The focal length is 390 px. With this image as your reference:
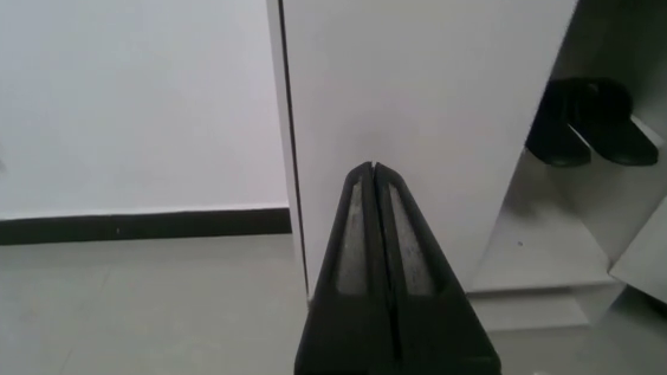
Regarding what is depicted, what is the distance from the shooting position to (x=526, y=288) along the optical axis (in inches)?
22.41

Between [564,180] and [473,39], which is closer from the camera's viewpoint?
[473,39]

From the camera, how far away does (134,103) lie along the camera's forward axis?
2.070 feet

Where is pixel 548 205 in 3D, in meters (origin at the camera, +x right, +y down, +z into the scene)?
(0.390, 0.032, 0.688)

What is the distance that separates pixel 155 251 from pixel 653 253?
2.794 feet

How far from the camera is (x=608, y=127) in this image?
19.13 inches

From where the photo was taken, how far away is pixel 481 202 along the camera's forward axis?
439 millimetres

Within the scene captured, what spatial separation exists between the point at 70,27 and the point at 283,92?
0.427 metres

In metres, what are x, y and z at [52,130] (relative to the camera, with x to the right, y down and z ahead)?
(-0.471, -0.095, 0.655)

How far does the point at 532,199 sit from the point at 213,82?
594 millimetres

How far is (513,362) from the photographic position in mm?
626

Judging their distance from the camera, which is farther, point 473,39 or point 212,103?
point 212,103

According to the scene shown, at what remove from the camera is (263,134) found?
677 millimetres

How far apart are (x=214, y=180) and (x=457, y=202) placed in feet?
1.560

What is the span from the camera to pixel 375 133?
363 millimetres

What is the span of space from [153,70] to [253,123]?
6.70 inches

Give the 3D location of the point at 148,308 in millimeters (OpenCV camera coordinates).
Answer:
(-336, 220, 704)

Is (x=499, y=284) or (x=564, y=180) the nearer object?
(x=499, y=284)

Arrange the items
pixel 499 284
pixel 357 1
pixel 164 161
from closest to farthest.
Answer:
pixel 357 1
pixel 499 284
pixel 164 161

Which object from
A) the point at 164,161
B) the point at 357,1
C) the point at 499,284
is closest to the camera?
the point at 357,1

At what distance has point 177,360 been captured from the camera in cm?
63.4

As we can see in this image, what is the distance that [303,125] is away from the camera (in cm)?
34.9

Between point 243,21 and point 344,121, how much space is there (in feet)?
0.993
